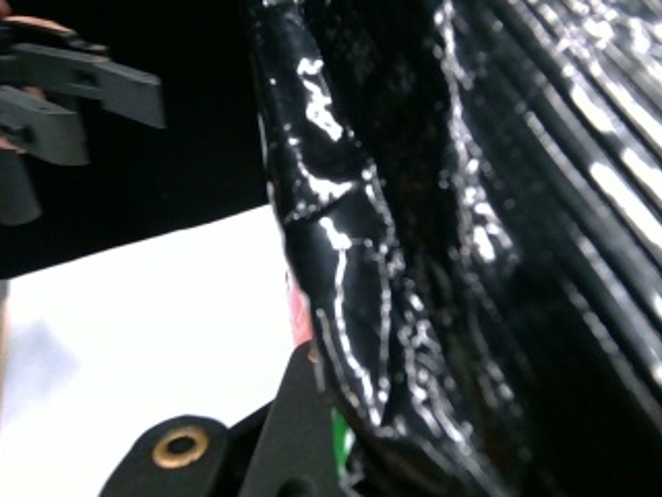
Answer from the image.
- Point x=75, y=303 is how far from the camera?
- Estimated at 454 mm.
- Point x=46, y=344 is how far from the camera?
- 415 mm, roughly.
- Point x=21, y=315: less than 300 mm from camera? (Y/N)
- N
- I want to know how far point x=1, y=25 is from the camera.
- Roughly 246 mm from the viewpoint.
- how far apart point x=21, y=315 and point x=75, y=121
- Roughly 338 mm in a straight line.
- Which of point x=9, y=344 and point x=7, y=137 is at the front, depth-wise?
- That's point x=7, y=137.
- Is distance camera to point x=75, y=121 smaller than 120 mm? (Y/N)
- N
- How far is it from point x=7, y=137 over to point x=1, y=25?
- Estimated: 91 mm.
